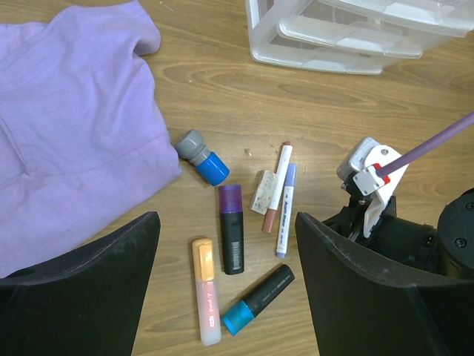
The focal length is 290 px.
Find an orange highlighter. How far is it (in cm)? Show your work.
Location: (208, 308)
Endpoints: (196, 292), (216, 290)
Apparent size = √((216 - 196)² + (292 - 290)²) = 20 px
Physical size ≈ 2.1 cm
Distance from the camera = focal length · physical size / apparent size = 290 · 2.1 / 20 = 30.4 cm
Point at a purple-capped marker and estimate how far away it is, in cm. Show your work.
Location: (285, 220)
Endpoints: (280, 257), (292, 164)
Apparent size = √((292 - 280)² + (257 - 164)²) = 94 px
Physical size ≈ 12.2 cm
Distance from the camera = focal length · physical size / apparent size = 290 · 12.2 / 94 = 37.6 cm
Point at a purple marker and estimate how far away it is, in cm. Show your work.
Location: (229, 193)
Endpoints: (230, 185), (234, 274)
Apparent size = √((234 - 230)² + (274 - 185)²) = 89 px
Physical size ≈ 10.3 cm
Distance from the camera = focal length · physical size / apparent size = 290 · 10.3 / 89 = 33.6 cm
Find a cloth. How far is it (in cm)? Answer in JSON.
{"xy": [87, 152], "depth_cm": 26.5}
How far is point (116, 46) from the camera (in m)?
0.269
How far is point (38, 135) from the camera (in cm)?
25.2
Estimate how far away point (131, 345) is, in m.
0.113
